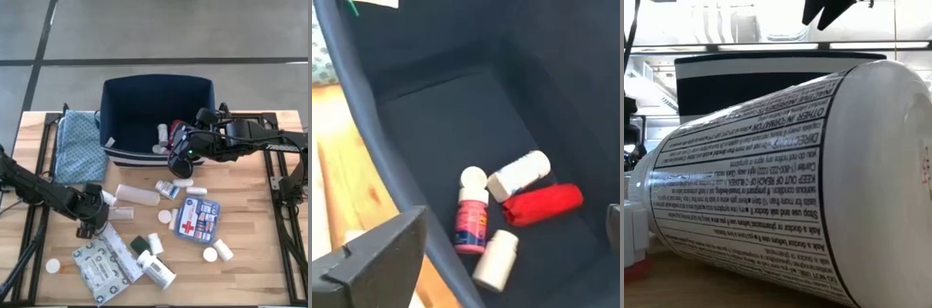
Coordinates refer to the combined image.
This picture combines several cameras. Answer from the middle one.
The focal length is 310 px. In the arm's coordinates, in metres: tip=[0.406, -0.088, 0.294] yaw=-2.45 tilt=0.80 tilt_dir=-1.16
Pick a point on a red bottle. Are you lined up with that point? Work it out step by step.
Red bottle: at (544, 204)
Spot straight below the gripper: (436, 279)
Offset right in the image: about 0.131 m
Offset up in the image: about 0.095 m
Image right, in the arm's axes = (cos(yaw), sin(yaw)) = (cos(-2.45), sin(-2.45)) = (-0.770, -0.638)
Image up, in the arm's axes = (-sin(yaw), cos(yaw)) = (0.638, -0.770)
Move = offset right * image right + offset up * image up = 0.131 * (-0.770, -0.638) + 0.095 * (0.638, -0.770) = (-0.040, -0.157) m
Goal = tip + move = (0.406, -0.088) + (-0.040, -0.157) = (0.366, -0.245) m
Length of the move = sqrt((-0.040)^2 + (-0.157)^2) = 0.162 m
Lined up (within 0.02 m)? 0.162 >= 0.02, so no
